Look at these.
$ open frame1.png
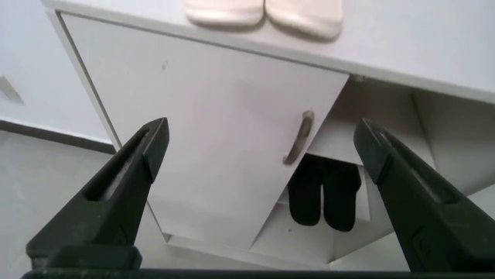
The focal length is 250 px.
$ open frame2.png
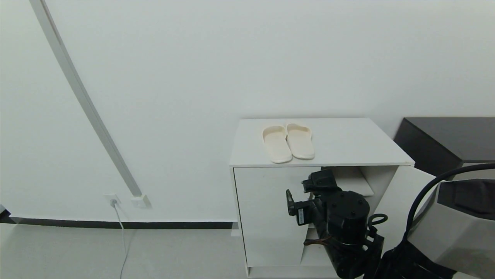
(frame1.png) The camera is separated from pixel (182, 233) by 677 mm.
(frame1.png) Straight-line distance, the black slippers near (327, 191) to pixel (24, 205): 892 mm.
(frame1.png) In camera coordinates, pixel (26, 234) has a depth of 728 mm.
